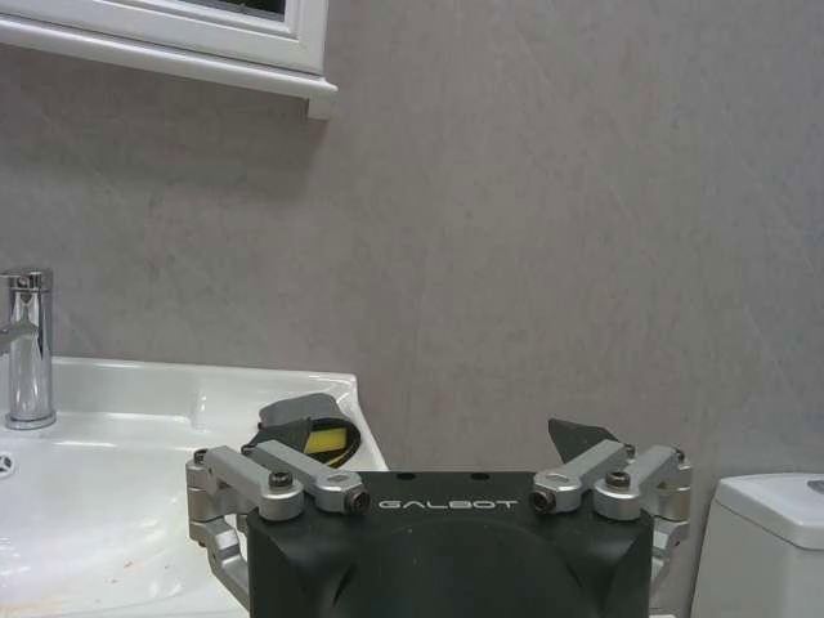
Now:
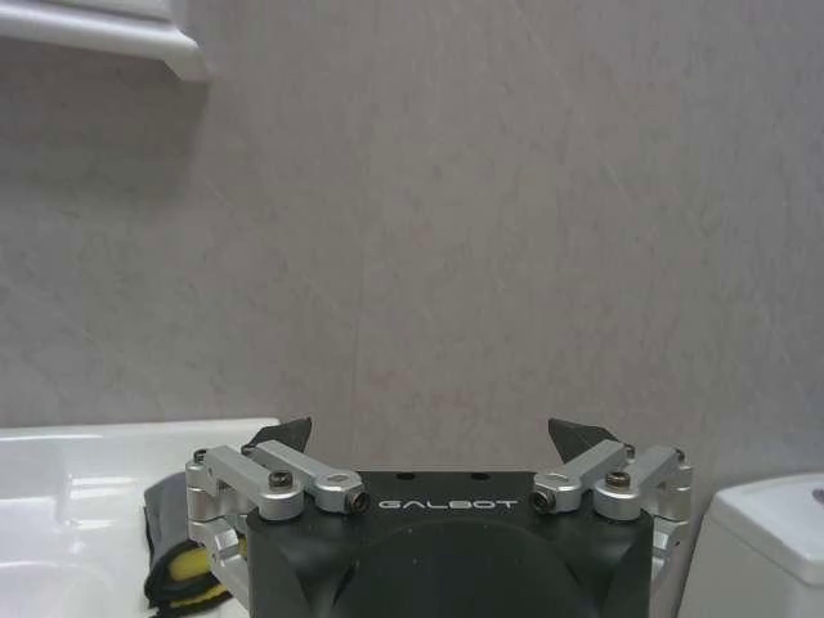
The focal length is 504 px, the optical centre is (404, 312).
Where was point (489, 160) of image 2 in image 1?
[523, 184]
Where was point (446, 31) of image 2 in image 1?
[492, 91]
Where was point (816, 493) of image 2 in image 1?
[812, 483]
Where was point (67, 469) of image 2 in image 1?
[201, 394]
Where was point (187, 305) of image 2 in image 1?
[295, 279]
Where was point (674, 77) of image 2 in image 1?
[663, 129]
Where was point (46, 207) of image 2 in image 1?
[209, 200]
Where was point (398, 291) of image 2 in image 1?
[452, 280]
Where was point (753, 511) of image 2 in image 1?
[753, 492]
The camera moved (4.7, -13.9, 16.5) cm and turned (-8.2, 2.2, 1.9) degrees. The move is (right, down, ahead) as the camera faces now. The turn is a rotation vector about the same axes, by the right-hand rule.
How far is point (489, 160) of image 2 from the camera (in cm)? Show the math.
Same point in image 1: (523, 184)
Lens distortion: small
Corrected for the turn = (523, 184) rotated by (8.2, -2.2, -1.9) degrees = (502, 101)
Parallax in y = 101 - 160 = -59 px
Pixels from centre = 101 - 312 = -211 px
Depth = (focal length * move down - pixels from centre * move ahead) / parallax = (504 * (-13.9) - (-211) * 16.5) / (-59) = (-7005.6 - (-3481.5)) / (-59) = -3524.1 / (-59) = 59.7 cm
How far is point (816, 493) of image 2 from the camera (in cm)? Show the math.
Same point in image 1: (812, 483)
Lens distortion: small
Corrected for the turn = (812, 483) rotated by (8.2, -2.2, -1.9) degrees = (772, 390)
Parallax in y = 390 - 493 = -103 px
Pixels from centre = 390 - 312 = 78 px
Depth = (focal length * move down - pixels from centre * move ahead) / parallax = (504 * (-13.9) - 78 * 16.5) / (-103) = (-7005.6 - 1287) / (-103) = -8292.6 / (-103) = 80.5 cm
